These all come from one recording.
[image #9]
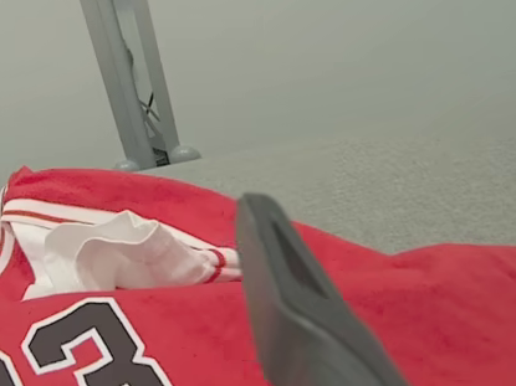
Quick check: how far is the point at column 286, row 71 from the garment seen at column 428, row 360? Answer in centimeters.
about 51.1 cm
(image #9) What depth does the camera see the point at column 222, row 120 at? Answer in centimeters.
about 72.4 cm
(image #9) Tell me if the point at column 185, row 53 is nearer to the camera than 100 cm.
yep
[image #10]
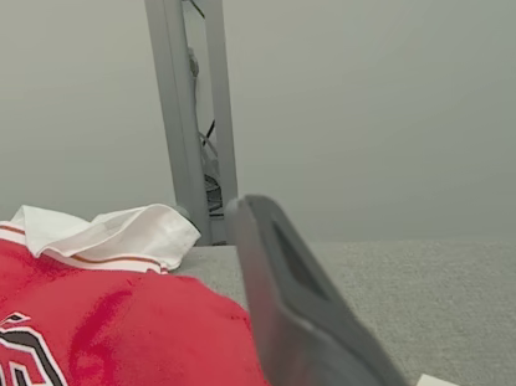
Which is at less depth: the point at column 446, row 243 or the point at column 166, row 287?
the point at column 166, row 287
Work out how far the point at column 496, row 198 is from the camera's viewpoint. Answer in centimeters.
about 66.5 cm
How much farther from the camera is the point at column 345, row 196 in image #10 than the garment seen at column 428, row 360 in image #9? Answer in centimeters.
44.4 cm
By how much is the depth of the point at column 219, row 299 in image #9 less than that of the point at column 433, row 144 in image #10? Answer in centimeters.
39.3 cm
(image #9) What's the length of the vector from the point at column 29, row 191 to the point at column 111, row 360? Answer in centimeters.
about 14.7 cm
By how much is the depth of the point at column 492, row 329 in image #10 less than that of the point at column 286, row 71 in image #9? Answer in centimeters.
37.6 cm
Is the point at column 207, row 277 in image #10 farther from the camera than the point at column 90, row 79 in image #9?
nope
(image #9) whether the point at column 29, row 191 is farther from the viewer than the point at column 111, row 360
yep
